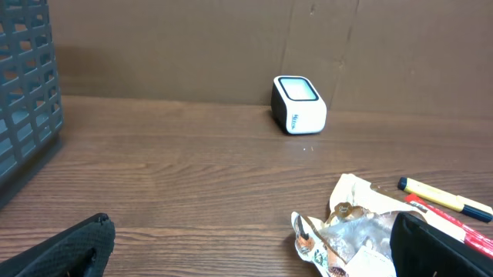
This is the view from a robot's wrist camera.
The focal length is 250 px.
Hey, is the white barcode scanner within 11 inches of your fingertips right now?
no
